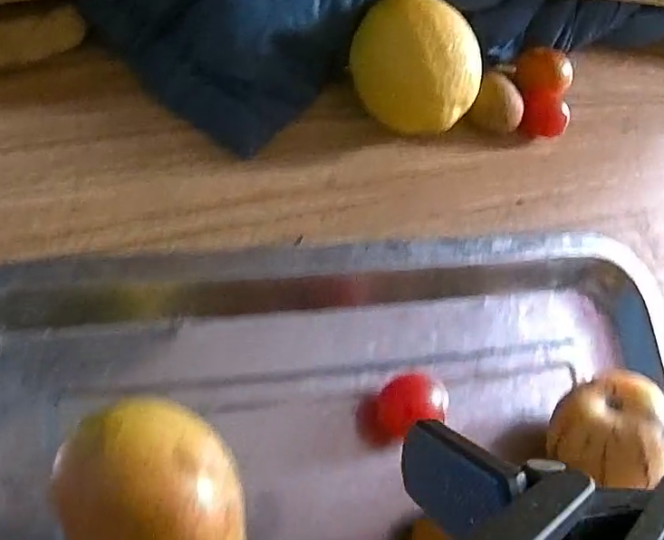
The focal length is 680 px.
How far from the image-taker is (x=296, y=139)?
0.941ft

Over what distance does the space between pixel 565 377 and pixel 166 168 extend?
0.19m

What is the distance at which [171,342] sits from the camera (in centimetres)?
23.2

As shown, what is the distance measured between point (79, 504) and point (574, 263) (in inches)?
8.96

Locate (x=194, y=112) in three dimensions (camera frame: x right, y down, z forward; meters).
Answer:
(-0.057, -0.066, 0.271)

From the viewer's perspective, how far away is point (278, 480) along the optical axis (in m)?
0.23

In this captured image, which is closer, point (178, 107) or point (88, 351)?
point (88, 351)

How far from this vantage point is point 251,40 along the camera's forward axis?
0.26 meters

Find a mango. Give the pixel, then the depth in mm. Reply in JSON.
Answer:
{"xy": [151, 496], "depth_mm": 164}

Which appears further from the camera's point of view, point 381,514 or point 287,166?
point 287,166

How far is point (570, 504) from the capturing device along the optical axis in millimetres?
85

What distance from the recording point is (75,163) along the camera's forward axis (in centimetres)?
25.2

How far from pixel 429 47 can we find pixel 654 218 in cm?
16.6

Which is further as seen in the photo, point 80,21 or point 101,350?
point 80,21

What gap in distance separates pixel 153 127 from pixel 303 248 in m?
0.09

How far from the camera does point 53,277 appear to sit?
0.21 metres

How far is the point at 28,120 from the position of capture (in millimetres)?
253

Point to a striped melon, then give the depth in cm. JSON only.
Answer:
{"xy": [609, 429], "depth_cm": 22.4}

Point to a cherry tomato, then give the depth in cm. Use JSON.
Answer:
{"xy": [405, 403], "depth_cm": 23.2}

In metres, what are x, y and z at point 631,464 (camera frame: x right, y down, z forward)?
(0.112, 0.069, 0.220)
